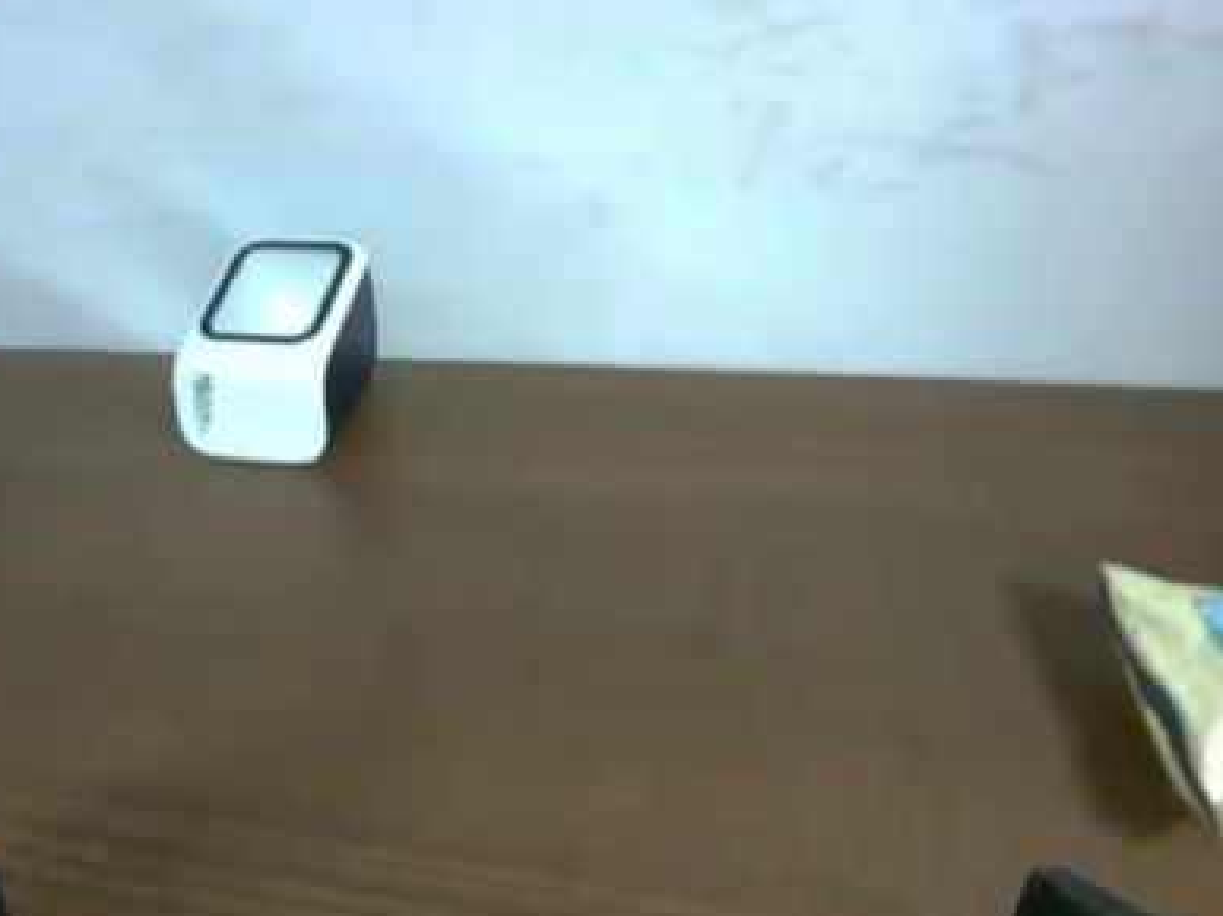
the scanner measured width ... 11.6 cm
